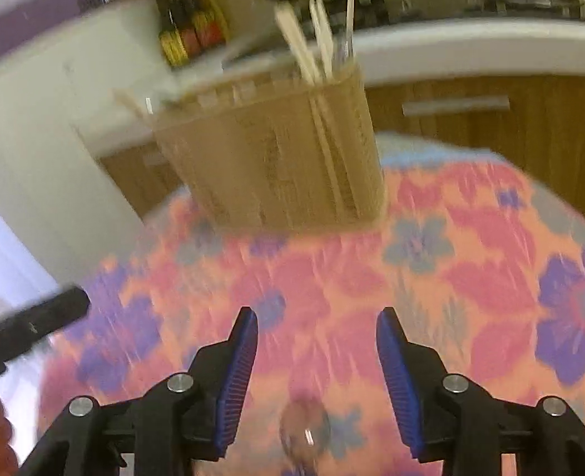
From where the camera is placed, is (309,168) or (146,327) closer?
(309,168)

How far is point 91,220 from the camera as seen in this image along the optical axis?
652mm

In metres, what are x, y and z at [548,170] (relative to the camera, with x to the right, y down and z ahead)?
(0.375, -0.101, 0.394)

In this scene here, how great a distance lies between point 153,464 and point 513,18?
546mm

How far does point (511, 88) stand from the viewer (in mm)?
334

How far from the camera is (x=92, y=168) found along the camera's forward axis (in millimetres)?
648

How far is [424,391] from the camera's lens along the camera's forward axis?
0.074 metres

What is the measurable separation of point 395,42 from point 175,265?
35.9cm

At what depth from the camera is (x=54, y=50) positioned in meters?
0.517

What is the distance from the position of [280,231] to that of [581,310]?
0.888ft

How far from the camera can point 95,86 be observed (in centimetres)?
63.6

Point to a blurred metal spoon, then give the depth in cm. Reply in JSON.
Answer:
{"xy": [307, 437], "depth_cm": 19.2}

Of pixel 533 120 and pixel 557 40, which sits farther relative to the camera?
pixel 533 120

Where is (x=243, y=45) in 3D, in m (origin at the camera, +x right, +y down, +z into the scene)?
(-0.124, -0.461, 0.724)

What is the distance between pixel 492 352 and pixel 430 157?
0.224 metres

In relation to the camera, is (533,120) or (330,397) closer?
(330,397)

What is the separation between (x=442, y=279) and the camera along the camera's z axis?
23.7cm

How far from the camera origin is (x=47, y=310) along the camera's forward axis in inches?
5.99
